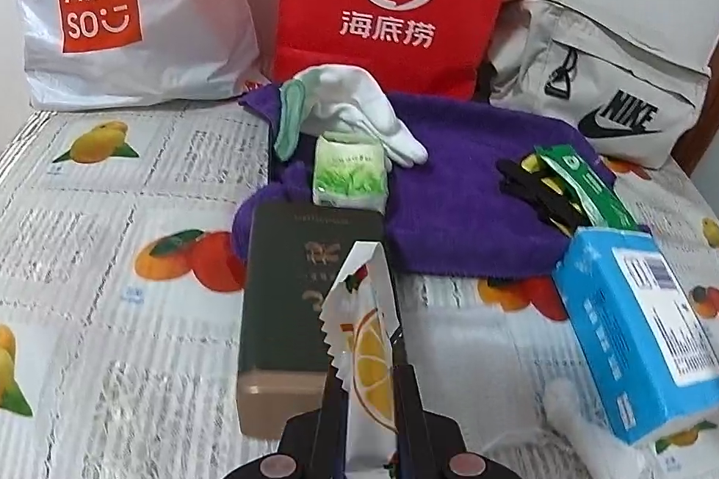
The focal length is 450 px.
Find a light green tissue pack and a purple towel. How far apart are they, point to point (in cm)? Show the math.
Light green tissue pack: at (348, 162), depth ≈ 34.7 cm
Purple towel: at (467, 202), depth ≈ 38.9 cm
Gap in the image plane ≈ 10.6 cm
Depth gap = 38.9 − 34.7 = 4.2 cm
Distance = √(gap in the image plane² + depth gap²) = √(10.6² + 4.2²) = 11.4 cm
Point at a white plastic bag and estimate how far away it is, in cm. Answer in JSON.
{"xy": [132, 3], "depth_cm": 29.5}
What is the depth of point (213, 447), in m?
0.215
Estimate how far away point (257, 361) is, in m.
0.191
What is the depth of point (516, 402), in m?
0.270
